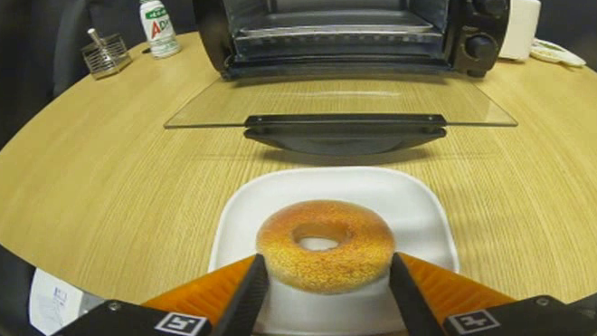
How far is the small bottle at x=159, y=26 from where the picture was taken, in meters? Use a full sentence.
From the lens, the small bottle at x=159, y=26 is about 0.48 m away.
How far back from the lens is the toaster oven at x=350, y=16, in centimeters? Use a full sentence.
The toaster oven at x=350, y=16 is at a depth of 39 cm.
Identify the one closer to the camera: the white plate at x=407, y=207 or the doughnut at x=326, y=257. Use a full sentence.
Comparing the white plate at x=407, y=207 and the doughnut at x=326, y=257, the smaller distance from the camera belongs to the doughnut.
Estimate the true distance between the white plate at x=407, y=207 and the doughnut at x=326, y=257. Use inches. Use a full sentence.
The estimated distance from the doughnut at x=326, y=257 to the white plate at x=407, y=207 is 3 in.
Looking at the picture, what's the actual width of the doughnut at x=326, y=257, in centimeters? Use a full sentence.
The breadth of the doughnut at x=326, y=257 is about 7 cm.
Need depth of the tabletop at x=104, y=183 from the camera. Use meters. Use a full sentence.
The camera sees the tabletop at x=104, y=183 at a depth of 0.23 m.
